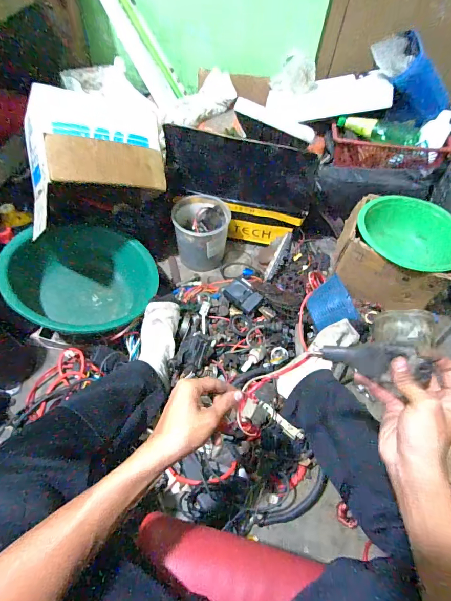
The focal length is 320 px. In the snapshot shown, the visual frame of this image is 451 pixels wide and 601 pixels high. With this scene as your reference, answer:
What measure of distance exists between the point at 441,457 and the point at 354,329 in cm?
43.6

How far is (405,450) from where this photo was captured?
317 mm

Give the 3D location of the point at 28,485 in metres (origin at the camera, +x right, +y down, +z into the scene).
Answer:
(-0.439, 0.412, 0.683)

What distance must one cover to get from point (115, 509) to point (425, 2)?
1329mm

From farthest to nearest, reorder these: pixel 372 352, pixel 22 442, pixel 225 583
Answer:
pixel 22 442 > pixel 225 583 > pixel 372 352

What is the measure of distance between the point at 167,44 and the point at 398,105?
0.68m

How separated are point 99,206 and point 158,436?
2.324 ft

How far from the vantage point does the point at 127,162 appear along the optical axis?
28.94 inches

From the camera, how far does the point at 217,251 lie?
1.00 m

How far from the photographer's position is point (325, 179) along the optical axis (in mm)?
1006

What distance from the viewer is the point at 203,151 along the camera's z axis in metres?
0.93

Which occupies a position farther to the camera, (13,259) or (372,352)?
(13,259)

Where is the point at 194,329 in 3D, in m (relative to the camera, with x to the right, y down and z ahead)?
(-0.083, 0.078, 0.833)

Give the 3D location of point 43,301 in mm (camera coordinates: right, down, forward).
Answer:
(-462, 6, 811)

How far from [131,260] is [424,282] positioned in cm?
78.7

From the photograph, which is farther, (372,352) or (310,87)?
(310,87)

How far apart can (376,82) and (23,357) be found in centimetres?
119.9

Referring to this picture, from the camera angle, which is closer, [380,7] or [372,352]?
[372,352]

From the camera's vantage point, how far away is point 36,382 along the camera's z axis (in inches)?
31.51

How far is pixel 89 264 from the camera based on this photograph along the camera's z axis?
0.90 meters

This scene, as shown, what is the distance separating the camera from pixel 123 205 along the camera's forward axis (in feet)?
2.98

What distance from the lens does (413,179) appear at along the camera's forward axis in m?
1.00

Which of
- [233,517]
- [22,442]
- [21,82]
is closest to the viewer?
[233,517]
